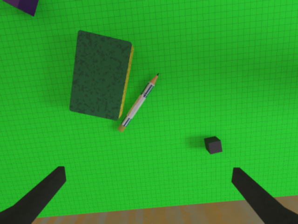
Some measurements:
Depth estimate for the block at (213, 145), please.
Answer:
about 9 inches
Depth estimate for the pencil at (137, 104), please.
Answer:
about 9 inches
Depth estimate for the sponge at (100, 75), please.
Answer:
about 8 inches
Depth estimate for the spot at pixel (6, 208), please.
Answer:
about 11 inches
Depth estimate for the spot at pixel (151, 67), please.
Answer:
about 9 inches
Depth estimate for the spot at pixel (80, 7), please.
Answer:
about 9 inches
